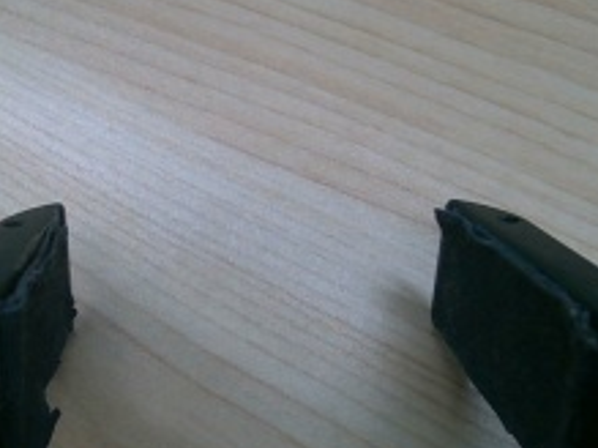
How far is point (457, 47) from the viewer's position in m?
0.150

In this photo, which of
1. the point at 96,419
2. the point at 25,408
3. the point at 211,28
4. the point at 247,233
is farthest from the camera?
the point at 211,28

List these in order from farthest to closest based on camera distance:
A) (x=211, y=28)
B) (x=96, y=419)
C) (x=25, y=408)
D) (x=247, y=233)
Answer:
(x=211, y=28) → (x=247, y=233) → (x=96, y=419) → (x=25, y=408)

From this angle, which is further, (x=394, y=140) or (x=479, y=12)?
(x=479, y=12)

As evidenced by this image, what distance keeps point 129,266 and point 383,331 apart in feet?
0.162

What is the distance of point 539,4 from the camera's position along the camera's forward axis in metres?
0.160

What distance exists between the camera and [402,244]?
123 mm

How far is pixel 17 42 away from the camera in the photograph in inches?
5.23

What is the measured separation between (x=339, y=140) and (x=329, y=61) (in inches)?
0.90

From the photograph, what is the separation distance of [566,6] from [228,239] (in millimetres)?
109

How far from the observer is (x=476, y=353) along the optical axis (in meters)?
0.087

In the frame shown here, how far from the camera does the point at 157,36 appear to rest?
0.140m

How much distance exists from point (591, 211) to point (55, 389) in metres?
0.111

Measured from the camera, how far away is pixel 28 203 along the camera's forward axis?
115 mm

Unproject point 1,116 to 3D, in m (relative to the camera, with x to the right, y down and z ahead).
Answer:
(-0.066, -0.024, 0.123)

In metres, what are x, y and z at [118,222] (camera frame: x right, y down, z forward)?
(-0.036, 0.000, 0.116)

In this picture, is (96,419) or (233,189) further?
(233,189)

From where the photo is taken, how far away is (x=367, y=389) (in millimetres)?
109

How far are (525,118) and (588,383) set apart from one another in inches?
3.38

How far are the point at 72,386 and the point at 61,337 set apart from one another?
0.020 metres

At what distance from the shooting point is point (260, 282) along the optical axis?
0.115 m

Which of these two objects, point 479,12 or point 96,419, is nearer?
point 96,419

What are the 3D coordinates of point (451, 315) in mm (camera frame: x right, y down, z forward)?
(23, 14, 98)
